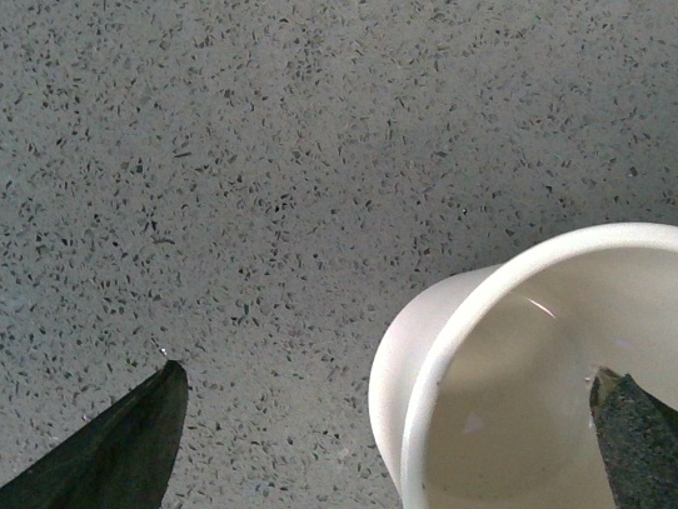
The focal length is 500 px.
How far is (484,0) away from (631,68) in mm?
62

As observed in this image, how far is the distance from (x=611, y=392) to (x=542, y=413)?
88mm

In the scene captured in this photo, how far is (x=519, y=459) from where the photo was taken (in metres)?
0.171

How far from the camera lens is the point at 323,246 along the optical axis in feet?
0.580

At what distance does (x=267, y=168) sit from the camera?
17.9cm

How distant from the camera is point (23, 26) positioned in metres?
0.180

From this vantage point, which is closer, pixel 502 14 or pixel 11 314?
pixel 11 314

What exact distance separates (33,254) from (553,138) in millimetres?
191

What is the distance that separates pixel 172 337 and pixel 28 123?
0.298 feet

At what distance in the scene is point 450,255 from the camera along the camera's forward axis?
17.9cm

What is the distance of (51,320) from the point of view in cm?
16.7

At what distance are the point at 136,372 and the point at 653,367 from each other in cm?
16.1

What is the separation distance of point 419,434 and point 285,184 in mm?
114

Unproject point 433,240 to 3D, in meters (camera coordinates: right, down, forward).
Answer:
(0.034, -0.005, 0.180)

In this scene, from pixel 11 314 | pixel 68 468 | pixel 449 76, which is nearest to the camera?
pixel 68 468

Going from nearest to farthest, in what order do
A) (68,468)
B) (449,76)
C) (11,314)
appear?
(68,468)
(11,314)
(449,76)

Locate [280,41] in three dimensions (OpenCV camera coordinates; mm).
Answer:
(-21, -78, 186)

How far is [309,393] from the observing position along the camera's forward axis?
17.0 cm

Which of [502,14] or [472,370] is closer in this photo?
[472,370]

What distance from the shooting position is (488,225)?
0.182 meters

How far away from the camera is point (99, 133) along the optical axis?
0.580ft

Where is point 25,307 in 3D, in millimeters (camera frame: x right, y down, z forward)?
(-106, 18, 167)

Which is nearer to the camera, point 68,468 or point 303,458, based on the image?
point 68,468
